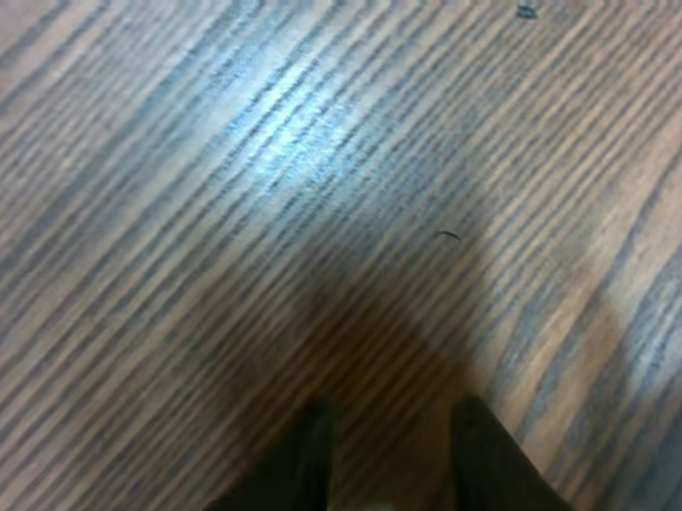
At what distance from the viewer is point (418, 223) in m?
0.099

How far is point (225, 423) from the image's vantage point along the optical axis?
0.100 metres

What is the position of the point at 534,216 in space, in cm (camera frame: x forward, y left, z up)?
(10.0, -4.4, 0.9)

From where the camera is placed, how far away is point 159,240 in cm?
9.9

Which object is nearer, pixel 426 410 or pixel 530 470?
pixel 530 470

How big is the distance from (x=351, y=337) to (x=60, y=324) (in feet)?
0.194

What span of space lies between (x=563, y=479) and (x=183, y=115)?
116 millimetres

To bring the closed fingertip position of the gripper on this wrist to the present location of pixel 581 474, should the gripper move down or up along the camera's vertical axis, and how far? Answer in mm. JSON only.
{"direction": "down", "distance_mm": 17}

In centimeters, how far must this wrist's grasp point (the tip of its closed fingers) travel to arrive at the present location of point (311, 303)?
2.8

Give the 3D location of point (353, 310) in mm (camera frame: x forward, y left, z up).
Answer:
(100, -3, -12)

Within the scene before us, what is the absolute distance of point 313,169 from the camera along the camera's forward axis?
0.099 metres

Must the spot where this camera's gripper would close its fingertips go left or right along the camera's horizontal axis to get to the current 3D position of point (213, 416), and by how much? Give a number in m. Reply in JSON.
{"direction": "left", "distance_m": 0.035}

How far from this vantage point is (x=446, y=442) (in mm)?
101

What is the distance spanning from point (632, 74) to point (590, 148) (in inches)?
0.79

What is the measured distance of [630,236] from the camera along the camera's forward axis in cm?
10.0

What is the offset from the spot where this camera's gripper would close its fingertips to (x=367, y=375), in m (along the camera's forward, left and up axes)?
(0.005, 0.002, 0.008)

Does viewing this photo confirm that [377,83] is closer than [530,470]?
No

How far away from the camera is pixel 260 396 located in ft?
0.328

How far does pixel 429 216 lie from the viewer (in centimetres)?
9.9

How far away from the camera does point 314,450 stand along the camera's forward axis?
0.248ft

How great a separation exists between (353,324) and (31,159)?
73 mm

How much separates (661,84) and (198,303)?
11.5 cm

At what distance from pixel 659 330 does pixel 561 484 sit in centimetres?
4.3

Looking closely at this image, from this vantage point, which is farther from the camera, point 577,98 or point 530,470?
point 577,98

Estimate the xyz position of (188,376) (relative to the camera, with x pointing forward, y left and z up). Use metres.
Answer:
(0.100, 0.032, -0.025)
